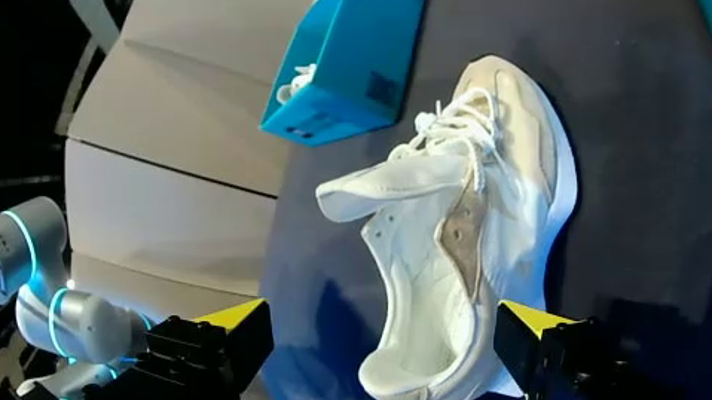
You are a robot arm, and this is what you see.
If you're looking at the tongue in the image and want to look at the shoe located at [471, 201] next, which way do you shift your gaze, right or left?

Right.

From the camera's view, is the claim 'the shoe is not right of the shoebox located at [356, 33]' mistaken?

Yes.

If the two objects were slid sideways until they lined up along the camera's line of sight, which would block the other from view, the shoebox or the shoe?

The shoe.

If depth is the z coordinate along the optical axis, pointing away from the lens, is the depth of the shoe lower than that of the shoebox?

Yes.

